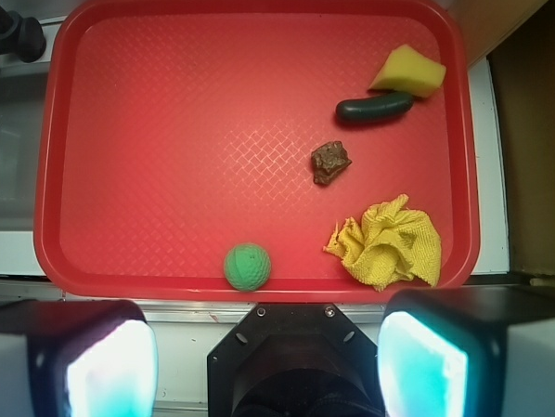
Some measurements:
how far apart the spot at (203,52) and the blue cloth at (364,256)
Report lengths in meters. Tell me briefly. I can't spot any blue cloth.
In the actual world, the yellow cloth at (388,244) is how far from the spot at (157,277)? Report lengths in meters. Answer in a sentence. A string stretched from the yellow cloth at (388,244) to the spot at (157,277) would measure 0.212 m.
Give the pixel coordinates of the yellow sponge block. (407,71)
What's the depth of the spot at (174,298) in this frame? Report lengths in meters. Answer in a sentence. In this image, the depth of the spot at (174,298) is roughly 0.272 m.
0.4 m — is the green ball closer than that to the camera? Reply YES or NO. YES.
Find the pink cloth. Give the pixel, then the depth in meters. I don't see the pink cloth anywhere in the frame.
